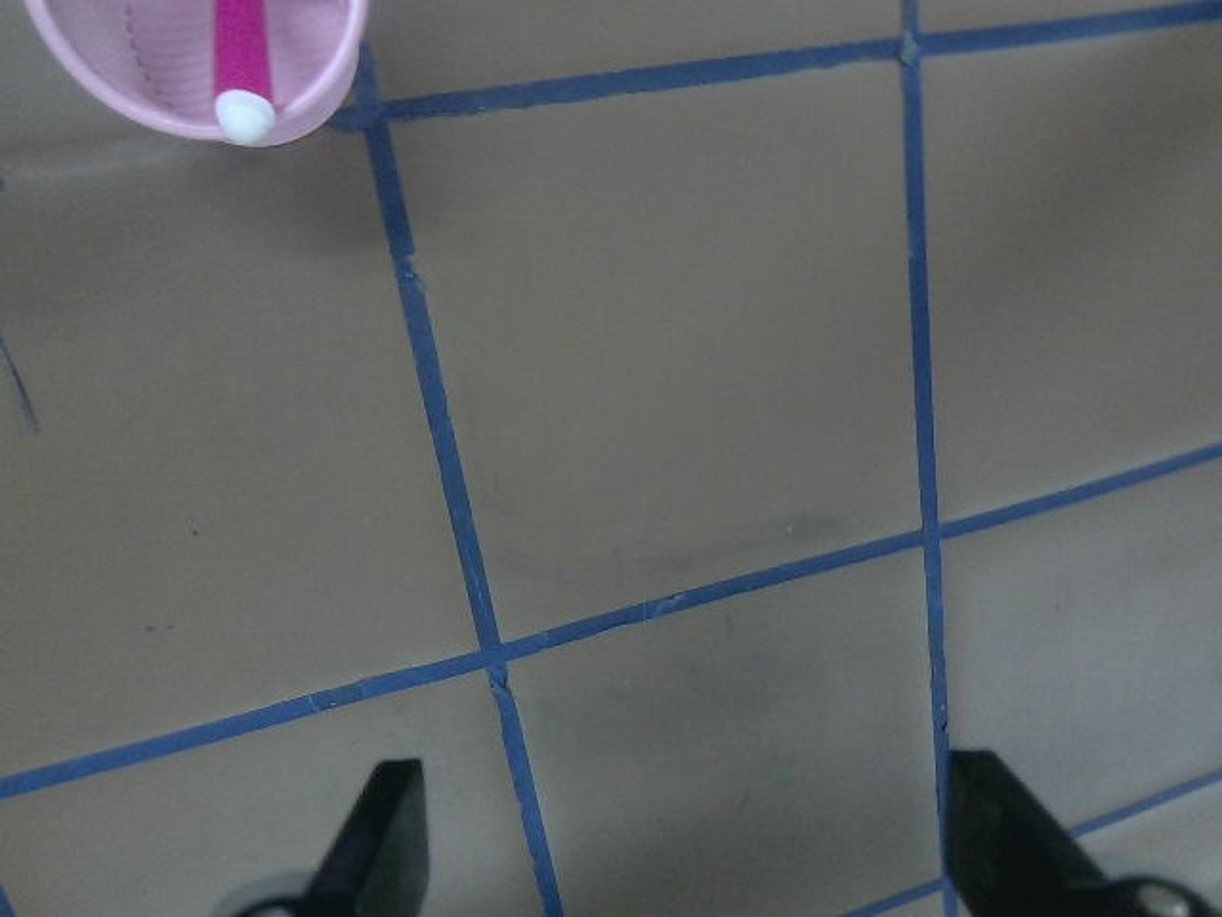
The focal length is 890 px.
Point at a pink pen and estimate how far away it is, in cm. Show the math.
Pixel: (243, 65)
Edges: (215, 74), (270, 69)
Size in the image = sqrt((270 - 215)^2 + (74 - 69)^2) = 55 px
Real size: about 1.5 cm
Distance from the camera = focal length * real size / size in the image = 890 * 1.5 / 55 = 24.3 cm
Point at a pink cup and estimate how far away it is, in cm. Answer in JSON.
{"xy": [138, 52], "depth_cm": 32.3}
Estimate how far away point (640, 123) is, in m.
0.381
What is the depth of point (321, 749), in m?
0.420
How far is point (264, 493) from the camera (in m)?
0.382
